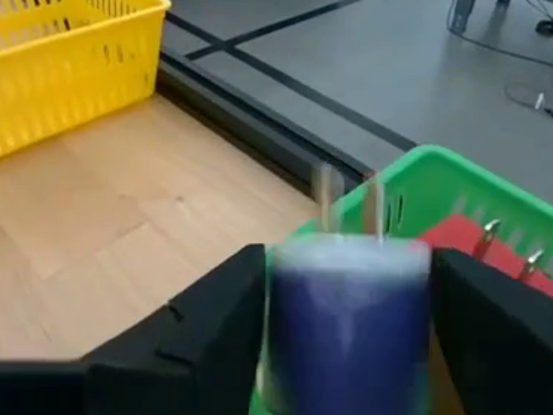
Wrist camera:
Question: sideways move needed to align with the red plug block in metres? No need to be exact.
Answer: 0.03 m right, approximately.

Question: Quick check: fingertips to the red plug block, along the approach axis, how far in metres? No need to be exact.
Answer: Looks like 0.03 m.

